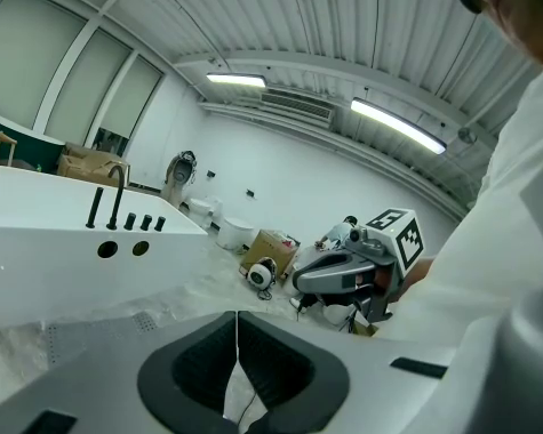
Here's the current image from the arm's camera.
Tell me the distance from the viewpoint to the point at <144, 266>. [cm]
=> 85.7 cm.
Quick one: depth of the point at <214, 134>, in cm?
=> 385.3 cm.
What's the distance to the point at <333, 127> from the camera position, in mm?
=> 2920 mm.
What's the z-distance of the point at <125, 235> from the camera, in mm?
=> 663 mm.
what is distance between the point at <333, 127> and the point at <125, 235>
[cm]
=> 335.6 cm.
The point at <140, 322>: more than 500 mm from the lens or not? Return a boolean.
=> True
